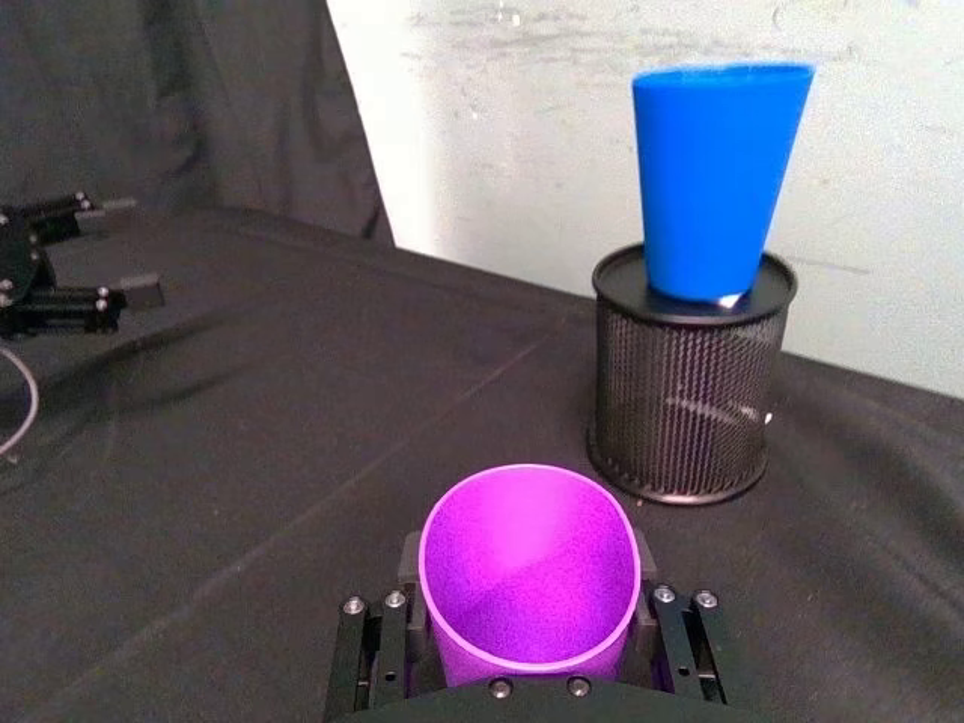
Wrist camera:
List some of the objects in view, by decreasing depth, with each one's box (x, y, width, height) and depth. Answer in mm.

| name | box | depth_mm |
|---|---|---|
| black mesh metal container | [587, 246, 208, 259] | 250 |
| blue cup | [633, 63, 180, 240] | 202 |

